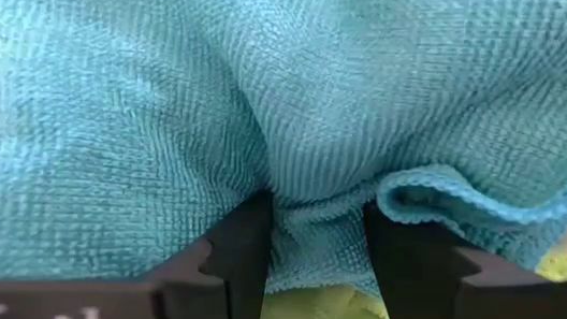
Question: Locate any cloth and estimate the distance from the camera (m).
Answer: (318, 196), 0.092 m

Question: Give a pixel on a rolled hem, and its distance along the optical axis in m.
Answer: (433, 186), 0.074 m

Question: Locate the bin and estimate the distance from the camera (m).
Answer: Bin not found.

Question: Point to the teal towel.
Answer: (303, 82)

